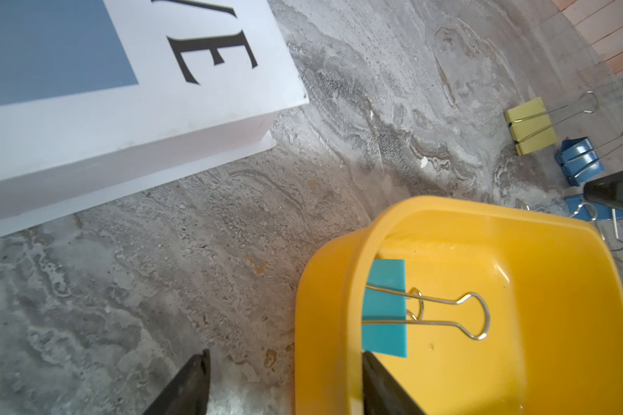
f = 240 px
Is the shallow yellow plastic tray seen at 547,377 positioned less than 4in from the arm's fingertips? Answer in JSON.
Answer:
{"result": false}
